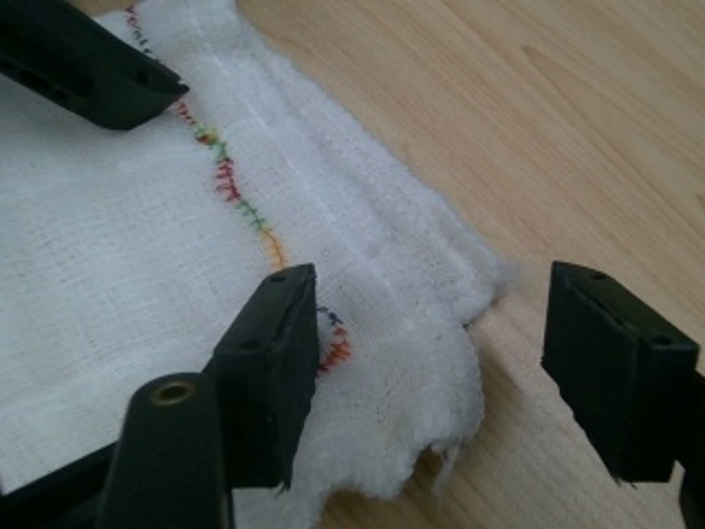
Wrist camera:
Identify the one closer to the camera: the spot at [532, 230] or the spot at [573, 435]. The spot at [573, 435].
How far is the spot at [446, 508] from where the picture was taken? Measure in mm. 102 mm.
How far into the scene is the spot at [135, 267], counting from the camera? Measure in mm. 103 mm.
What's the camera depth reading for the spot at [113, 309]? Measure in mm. 99 mm.
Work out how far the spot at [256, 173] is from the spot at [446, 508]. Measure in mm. 91 mm.
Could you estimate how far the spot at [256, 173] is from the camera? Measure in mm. 125 mm.
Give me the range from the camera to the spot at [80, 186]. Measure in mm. 122 mm.
